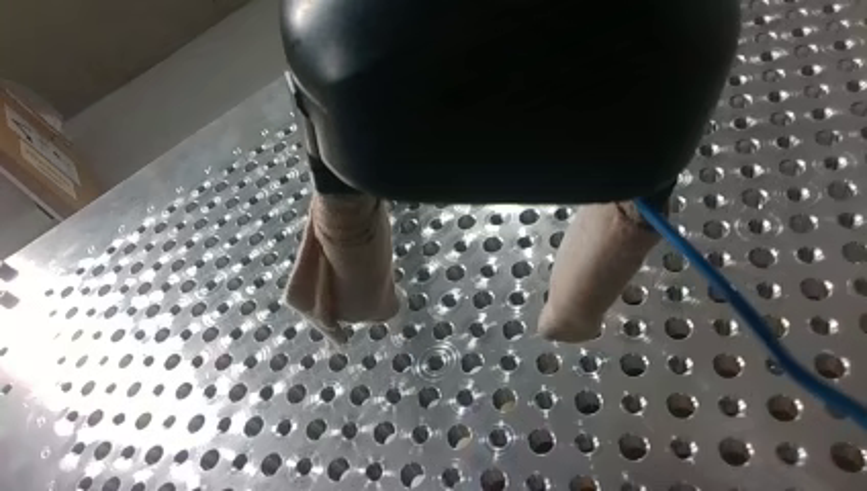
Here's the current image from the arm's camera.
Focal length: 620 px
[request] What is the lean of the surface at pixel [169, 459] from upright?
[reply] 90°
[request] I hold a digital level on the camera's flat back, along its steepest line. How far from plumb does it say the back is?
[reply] 45°
